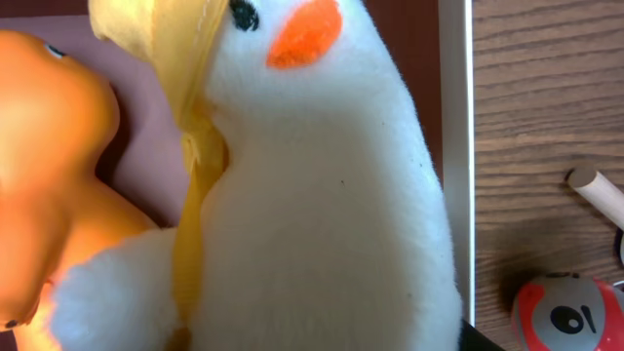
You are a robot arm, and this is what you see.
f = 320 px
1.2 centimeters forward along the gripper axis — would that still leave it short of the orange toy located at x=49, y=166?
yes
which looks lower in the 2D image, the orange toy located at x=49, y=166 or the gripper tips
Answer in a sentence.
In the 2D image, the gripper tips appear lower than the orange toy located at x=49, y=166.
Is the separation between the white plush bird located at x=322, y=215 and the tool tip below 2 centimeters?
no
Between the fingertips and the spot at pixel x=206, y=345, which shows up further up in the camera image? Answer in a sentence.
In the camera image, the fingertips appear further up.
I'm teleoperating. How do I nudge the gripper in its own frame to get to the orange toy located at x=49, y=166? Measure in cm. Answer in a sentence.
Go 9.2 centimeters to the left, 2.7 centimeters up and 2.9 centimeters forward.
